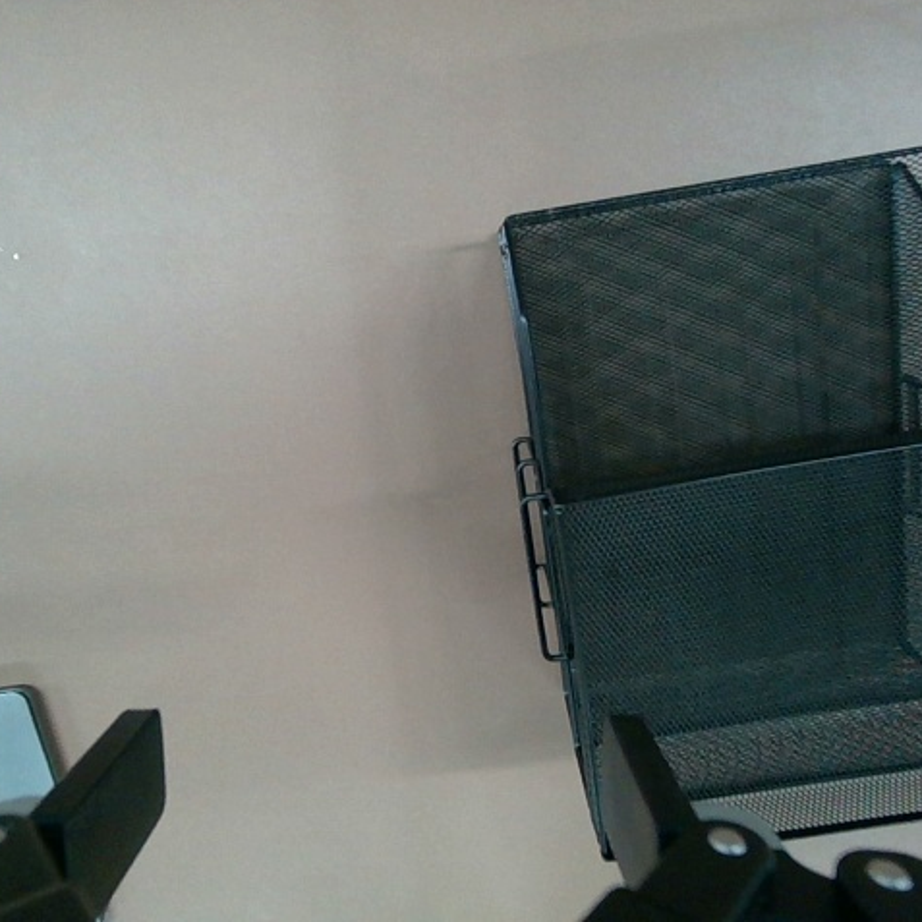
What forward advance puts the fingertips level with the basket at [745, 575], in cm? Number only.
33.7
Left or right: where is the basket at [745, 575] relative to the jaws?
right
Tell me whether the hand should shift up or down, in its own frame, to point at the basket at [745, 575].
down
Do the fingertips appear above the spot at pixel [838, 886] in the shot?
yes
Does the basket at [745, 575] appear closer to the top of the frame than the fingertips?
yes
